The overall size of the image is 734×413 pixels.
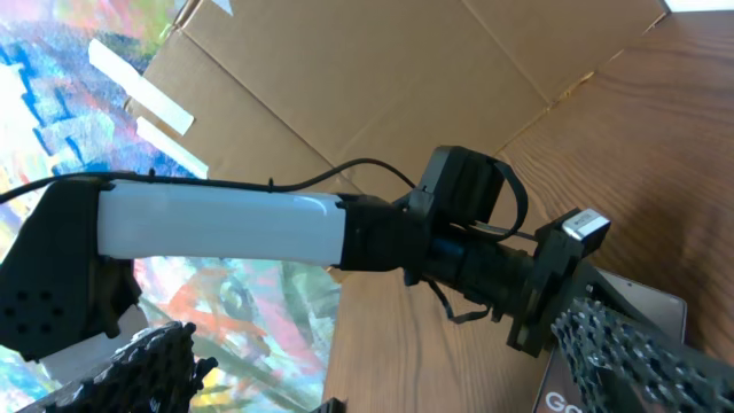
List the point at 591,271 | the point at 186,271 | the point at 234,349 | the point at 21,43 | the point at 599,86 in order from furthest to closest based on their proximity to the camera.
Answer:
1. the point at 234,349
2. the point at 186,271
3. the point at 21,43
4. the point at 599,86
5. the point at 591,271

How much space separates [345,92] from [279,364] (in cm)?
78.5

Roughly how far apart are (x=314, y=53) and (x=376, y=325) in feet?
1.63

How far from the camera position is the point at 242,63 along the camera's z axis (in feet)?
2.30

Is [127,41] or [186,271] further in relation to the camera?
[186,271]

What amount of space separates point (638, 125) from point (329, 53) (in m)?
0.49

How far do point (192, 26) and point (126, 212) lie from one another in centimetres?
57.1

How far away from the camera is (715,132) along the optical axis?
14.93 inches

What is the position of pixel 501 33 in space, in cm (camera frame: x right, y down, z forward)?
(23.6, -29.2, 63.1)

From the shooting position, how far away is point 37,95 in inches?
30.71

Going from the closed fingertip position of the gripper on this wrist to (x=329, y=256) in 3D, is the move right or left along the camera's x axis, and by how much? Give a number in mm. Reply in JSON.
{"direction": "left", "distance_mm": 26}

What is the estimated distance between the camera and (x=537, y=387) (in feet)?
1.12

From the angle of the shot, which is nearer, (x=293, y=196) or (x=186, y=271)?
(x=293, y=196)

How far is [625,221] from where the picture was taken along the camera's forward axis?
0.39 metres

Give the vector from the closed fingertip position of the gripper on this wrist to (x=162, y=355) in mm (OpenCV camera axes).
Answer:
(-46, 0, -10)

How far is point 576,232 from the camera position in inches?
12.73

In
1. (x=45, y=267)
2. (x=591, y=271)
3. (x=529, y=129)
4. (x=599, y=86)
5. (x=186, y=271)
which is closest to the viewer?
(x=45, y=267)

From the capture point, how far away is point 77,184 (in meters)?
0.23

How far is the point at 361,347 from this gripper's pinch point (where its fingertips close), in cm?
56.6

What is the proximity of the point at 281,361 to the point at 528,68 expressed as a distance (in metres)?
0.95

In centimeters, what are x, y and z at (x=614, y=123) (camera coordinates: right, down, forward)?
(34.7, -11.3, 51.1)

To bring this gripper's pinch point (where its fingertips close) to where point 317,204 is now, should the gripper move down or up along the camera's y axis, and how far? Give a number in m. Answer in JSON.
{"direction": "up", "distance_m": 0.035}

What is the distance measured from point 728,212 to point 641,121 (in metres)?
0.20

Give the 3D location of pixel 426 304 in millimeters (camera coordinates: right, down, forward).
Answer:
(95, 152, 566)

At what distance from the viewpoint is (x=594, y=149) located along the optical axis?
1.659ft

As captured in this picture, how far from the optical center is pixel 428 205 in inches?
12.68
